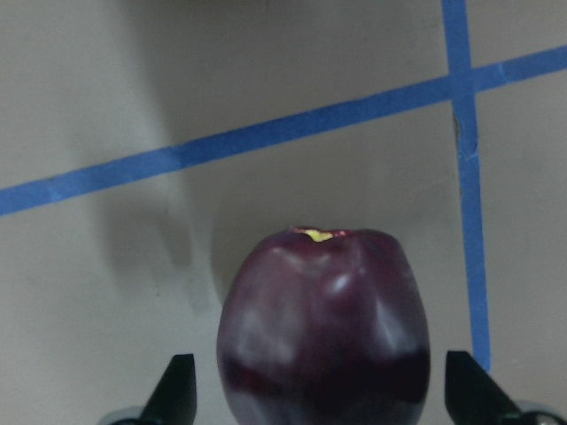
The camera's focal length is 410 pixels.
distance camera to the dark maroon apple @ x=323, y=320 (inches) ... 5
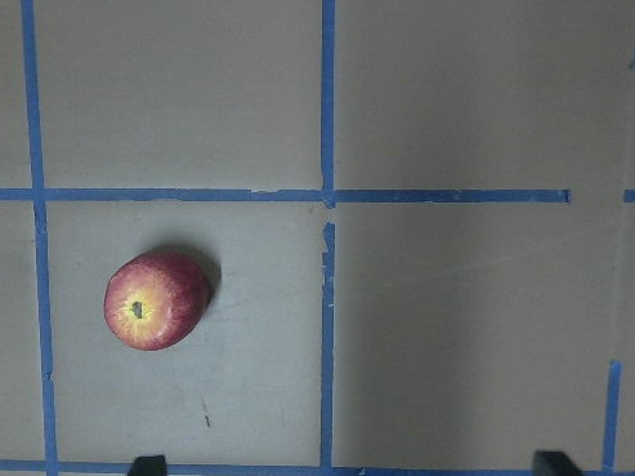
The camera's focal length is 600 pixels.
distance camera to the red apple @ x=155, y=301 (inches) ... 17
